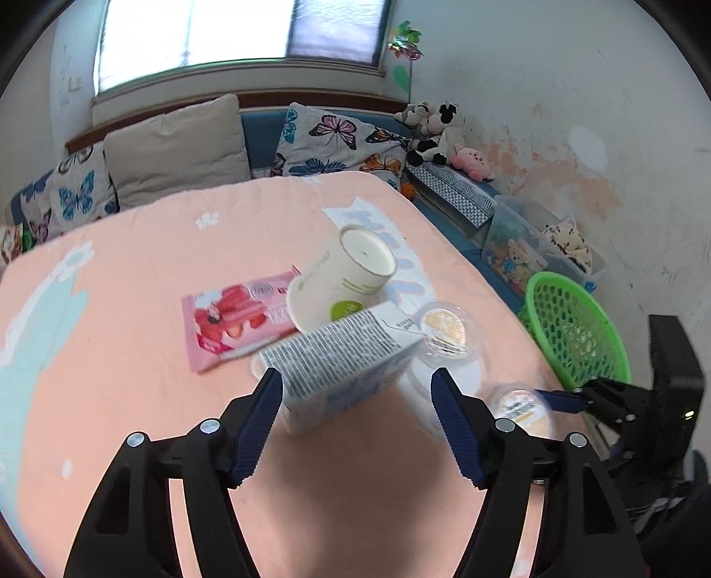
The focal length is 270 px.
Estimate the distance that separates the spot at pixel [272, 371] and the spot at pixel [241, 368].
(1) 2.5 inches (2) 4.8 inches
(2)
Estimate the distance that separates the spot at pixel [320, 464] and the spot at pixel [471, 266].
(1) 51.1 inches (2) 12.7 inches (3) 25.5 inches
(2)
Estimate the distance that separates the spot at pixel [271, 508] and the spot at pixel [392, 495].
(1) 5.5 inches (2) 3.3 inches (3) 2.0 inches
(2)
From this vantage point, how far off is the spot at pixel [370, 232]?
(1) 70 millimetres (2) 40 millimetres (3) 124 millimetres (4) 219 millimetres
(4)
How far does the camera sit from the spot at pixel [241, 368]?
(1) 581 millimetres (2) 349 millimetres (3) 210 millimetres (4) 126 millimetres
(3)
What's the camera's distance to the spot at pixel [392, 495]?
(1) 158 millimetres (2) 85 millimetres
(1)
